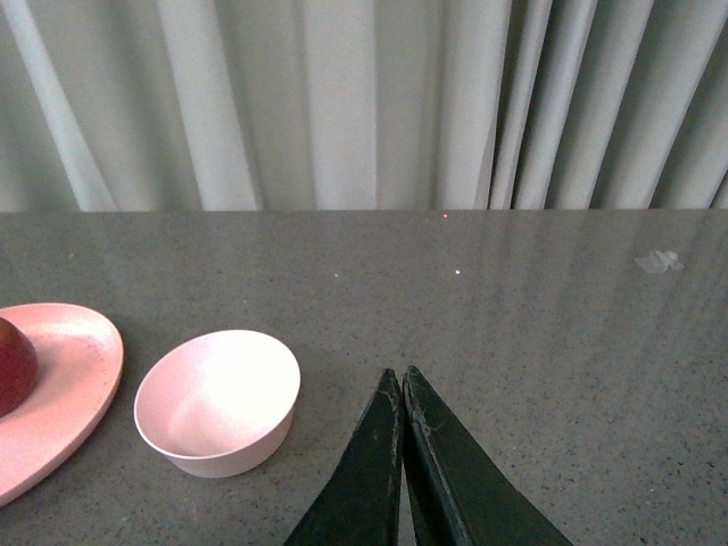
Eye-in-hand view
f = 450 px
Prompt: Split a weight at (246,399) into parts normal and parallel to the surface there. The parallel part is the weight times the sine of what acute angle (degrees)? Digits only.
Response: 5

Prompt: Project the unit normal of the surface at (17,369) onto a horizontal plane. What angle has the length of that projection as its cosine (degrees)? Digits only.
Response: 6

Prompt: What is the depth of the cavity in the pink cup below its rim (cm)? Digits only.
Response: 4

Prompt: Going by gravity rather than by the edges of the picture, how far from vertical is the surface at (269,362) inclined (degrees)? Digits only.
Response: 26

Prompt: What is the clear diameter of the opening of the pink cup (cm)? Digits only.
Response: 11

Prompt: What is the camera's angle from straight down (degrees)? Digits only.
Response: 58

